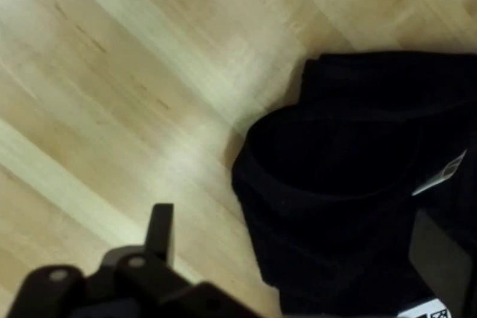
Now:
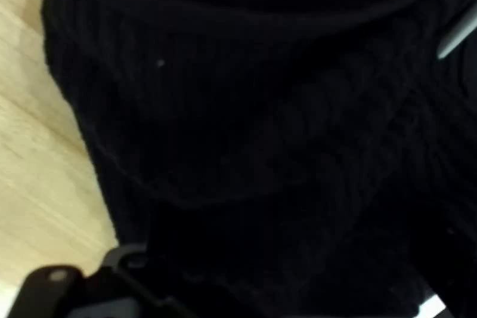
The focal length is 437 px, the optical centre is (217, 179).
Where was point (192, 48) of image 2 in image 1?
[293, 200]
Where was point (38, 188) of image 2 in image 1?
[216, 232]
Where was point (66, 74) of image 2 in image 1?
[239, 193]
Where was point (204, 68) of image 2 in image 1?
[297, 206]
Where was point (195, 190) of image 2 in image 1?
[289, 250]
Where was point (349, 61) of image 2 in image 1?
[359, 207]
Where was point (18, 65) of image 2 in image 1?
[215, 180]
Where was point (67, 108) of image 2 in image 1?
[233, 198]
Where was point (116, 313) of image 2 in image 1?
on the gripper
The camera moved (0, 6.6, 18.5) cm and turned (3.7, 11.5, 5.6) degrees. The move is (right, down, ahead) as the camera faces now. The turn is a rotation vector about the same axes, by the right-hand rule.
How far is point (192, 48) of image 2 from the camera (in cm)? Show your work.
In image 1: (293, 200)
Lens distortion: small
Corrected for the turn = (293, 200) rotated by (-3.7, -11.5, -5.6) degrees = (208, 225)
Parallax in y = 225 - 48 = 177 px
Pixels from centre = 225 - 179 = 46 px
Depth = (focal length * move down - pixels from centre * move ahead) / parallax = (437 * 6.6 - 46 * 18.5) / 177 = (2884.2 - 851) / 177 = 2033.2 / 177 = 11.5 cm
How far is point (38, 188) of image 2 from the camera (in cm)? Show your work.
In image 1: (216, 232)
Lens distortion: small
Corrected for the turn = (216, 232) rotated by (-3.7, -11.5, -5.6) degrees = (134, 267)
Parallax in x = 134 - 38 = 96 px
Pixels from centre = 134 - 217 = -83 px
Depth = (focal length * move right - pixels from centre * move ahead) / parallax = (437 * 0 - (-83) * 18.5) / 96 = (0 - (-1535.5)) / 96 = 1535.5 / 96 = 16.0 cm
